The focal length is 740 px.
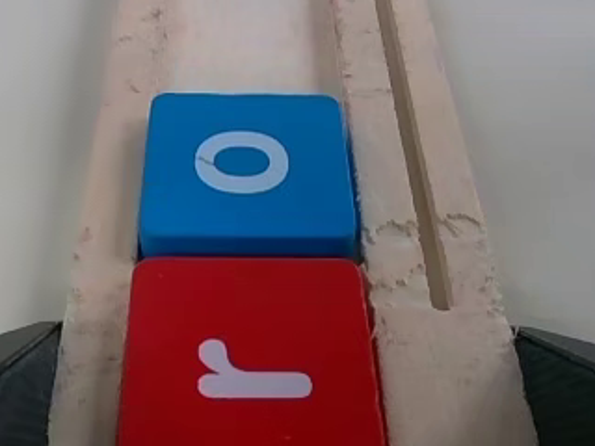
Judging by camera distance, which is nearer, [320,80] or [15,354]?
[15,354]

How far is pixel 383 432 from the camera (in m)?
0.09

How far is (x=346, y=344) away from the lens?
0.09m

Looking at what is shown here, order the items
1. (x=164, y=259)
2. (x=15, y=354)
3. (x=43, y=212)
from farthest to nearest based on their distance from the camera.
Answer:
(x=43, y=212), (x=164, y=259), (x=15, y=354)

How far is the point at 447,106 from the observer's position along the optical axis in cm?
12.8

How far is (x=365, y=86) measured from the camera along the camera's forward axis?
131mm

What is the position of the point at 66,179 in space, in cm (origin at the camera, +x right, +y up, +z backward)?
(-4.1, 0.8, -12.8)

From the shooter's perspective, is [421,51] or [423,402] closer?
[423,402]

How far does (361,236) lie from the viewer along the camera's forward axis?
0.11 metres

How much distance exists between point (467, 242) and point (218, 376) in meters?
0.04

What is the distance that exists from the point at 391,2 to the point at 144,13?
0.155 ft

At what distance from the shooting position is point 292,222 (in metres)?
0.10

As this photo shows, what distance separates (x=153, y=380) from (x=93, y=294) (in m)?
0.02

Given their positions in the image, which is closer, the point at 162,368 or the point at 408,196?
the point at 162,368

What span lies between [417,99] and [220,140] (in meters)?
0.04

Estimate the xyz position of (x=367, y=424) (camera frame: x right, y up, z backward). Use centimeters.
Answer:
(0.8, -2.3, -8.4)

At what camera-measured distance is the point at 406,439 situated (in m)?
0.09

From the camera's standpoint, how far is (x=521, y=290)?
11.8cm

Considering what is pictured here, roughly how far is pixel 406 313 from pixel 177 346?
3.1cm

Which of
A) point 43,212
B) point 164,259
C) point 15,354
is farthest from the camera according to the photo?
point 43,212

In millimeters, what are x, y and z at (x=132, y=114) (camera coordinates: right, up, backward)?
(-27, 18, -123)

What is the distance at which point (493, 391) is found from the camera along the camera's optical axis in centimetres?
9.3

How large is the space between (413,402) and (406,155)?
0.04 metres
